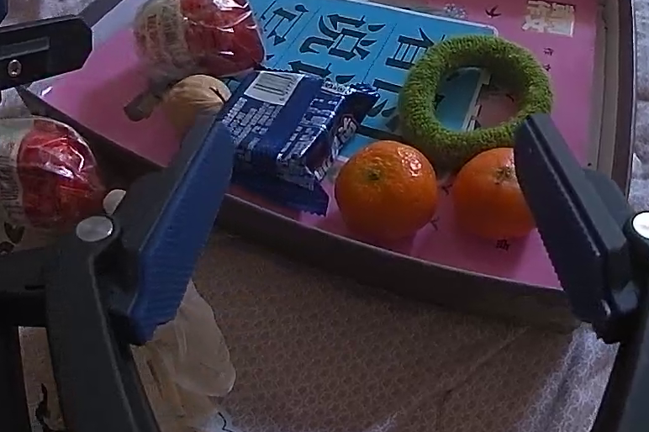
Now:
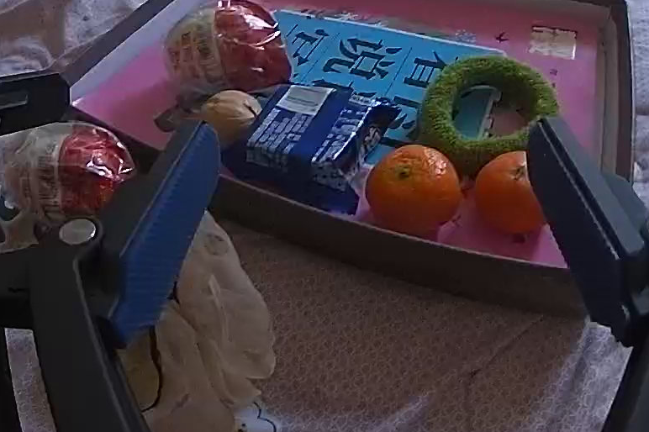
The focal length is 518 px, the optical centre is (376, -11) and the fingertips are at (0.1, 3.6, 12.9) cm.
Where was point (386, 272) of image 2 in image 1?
[358, 280]
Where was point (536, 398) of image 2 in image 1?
[514, 421]
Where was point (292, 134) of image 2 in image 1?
[257, 127]
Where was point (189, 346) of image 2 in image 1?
[143, 361]
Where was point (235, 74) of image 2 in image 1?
[204, 58]
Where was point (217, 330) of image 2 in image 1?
[173, 344]
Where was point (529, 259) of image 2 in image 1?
[512, 274]
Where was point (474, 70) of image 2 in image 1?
[460, 52]
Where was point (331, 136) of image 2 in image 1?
[300, 129]
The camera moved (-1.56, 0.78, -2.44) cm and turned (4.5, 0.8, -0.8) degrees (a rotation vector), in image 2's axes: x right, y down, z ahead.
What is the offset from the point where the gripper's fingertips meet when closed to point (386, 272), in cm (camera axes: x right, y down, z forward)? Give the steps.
Same point in image 1: (358, 280)
Lens distortion: noticeable, but triangulation still works here
Without the rotation = (358, 280) rotated by (-4.5, -0.8, 0.8) degrees = (345, 336)
Shift in y = 336 - 272 = 64 px
Pixels from centre = 336 - (-11) = 347 px
Depth = (focal length * move down - pixels from centre * move ahead) / shift = (518 * 0.78 - 347 * (-2.44)) / 64 = (404.04 - (-846.68)) / 64 = 1250.72 / 64 = 19.5 cm
Right of the camera ~ 0.4 cm
Down from the camera ~ 12.0 cm
From the fingertips = (right, down, depth) - fingertips = (0.4, 12.0, 19.5) - (0.1, 3.6, 12.9) = (0.3, 8.4, 6.6) cm
Would the fingertips close on that exact spot? no
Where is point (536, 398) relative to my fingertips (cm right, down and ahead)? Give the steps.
Same point in image 1: (514, 421)
Lens distortion: too large to triangulate
Estimated depth ~ 14.0 cm
Right of the camera ~ 5.9 cm
Down from the camera ~ 15.2 cm
From the fingertips = (right, down, depth) - fingertips = (5.9, 15.2, 14.0) - (0.1, 3.6, 12.9) = (5.8, 11.6, 1.1) cm
Would the fingertips close on that exact spot? no
